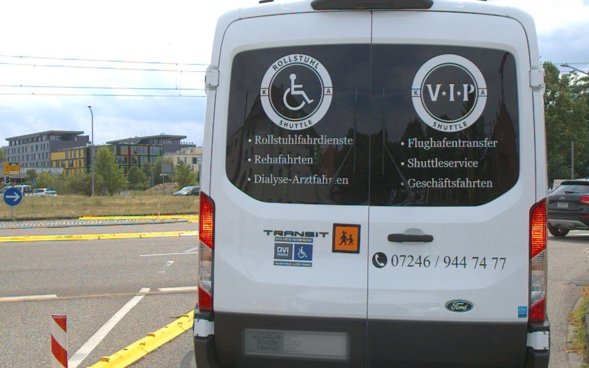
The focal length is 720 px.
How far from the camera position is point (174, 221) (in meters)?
23.6

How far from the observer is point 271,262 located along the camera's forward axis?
3.88 meters

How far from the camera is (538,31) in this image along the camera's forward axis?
154 inches

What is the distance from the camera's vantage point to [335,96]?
3.90 meters

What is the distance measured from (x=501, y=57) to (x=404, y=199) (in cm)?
88

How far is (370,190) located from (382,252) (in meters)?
0.32

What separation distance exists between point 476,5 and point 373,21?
0.55 meters

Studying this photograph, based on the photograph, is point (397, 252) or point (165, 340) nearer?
point (397, 252)

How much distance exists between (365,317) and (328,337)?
0.79ft

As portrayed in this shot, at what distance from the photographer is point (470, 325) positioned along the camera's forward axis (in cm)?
372

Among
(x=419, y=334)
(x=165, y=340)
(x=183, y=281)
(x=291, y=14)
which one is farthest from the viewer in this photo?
(x=183, y=281)

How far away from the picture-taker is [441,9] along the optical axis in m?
3.88

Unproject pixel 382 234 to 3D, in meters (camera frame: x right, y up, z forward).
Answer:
(0.46, -0.26, 3.83)

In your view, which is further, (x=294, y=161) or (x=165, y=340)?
(x=165, y=340)

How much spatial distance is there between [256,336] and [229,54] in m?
1.47

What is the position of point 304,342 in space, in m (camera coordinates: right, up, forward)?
(0.05, -0.78, 3.75)

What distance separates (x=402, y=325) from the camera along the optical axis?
12.2 ft

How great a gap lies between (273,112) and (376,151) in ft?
1.90

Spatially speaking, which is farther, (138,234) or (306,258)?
(138,234)

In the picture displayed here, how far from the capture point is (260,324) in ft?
12.6

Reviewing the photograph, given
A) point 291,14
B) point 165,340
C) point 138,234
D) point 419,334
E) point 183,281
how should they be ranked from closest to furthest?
point 419,334 < point 291,14 < point 165,340 < point 183,281 < point 138,234

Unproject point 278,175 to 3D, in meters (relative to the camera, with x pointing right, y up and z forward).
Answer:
(-0.09, 0.04, 3.87)

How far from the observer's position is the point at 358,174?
12.5ft
